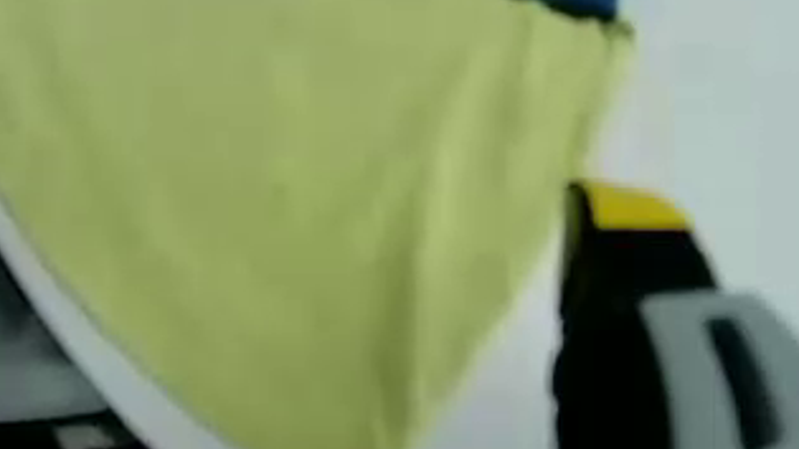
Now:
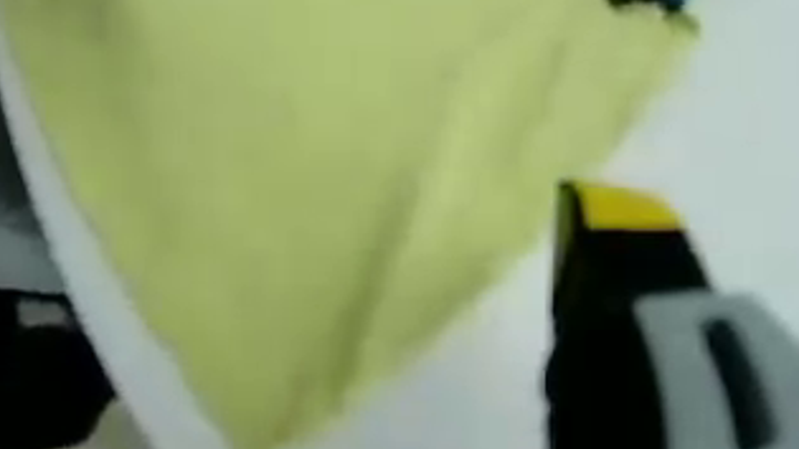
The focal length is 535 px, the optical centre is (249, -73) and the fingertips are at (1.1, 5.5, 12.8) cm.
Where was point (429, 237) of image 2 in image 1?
[439, 273]
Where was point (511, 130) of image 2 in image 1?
[487, 161]
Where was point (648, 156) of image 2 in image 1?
[617, 153]
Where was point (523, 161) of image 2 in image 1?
[507, 184]
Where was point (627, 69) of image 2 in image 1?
[578, 84]
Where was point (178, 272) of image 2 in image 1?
[209, 360]
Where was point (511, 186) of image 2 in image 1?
[501, 210]
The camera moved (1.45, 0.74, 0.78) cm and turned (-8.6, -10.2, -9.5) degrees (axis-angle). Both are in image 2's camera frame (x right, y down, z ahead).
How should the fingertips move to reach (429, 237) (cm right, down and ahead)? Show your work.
In image 1: (439, 273)
Lens distortion: too large to triangulate
Estimated depth ~ 14.5 cm
Right of the camera ~ 5.8 cm
Down from the camera ~ 10.0 cm
From the fingertips = (right, down, depth) - fingertips = (5.8, 10.0, 14.5) - (1.1, 5.5, 12.8) = (4.7, 4.5, 1.7) cm
Is that point where the fingertips would close? no
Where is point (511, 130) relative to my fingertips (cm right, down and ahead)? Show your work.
In image 1: (487, 161)
Lens distortion: too large to triangulate
Estimated depth ~ 16.6 cm
Right of the camera ~ 9.4 cm
Down from the camera ~ 7.3 cm
From the fingertips = (right, down, depth) - fingertips = (9.4, 7.3, 16.6) - (1.1, 5.5, 12.8) = (8.3, 1.8, 3.8) cm
Is that point where the fingertips would close? no
